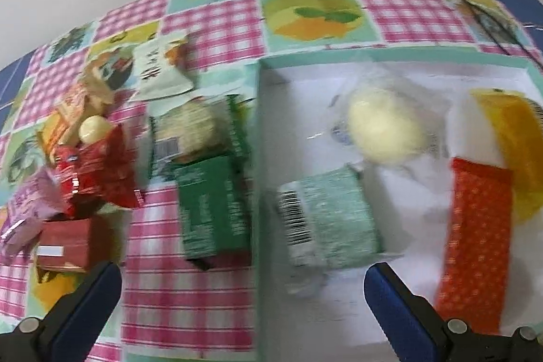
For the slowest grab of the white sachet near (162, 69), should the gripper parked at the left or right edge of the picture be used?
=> Right
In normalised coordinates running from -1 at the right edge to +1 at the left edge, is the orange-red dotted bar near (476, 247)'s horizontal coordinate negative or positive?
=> Negative
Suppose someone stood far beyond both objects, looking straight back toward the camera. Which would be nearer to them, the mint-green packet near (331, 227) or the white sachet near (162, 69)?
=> The white sachet
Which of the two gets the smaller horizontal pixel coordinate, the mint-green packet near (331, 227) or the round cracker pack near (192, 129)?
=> The round cracker pack
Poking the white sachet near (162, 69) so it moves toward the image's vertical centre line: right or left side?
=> Left
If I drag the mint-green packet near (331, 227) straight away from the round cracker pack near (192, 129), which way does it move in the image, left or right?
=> Right
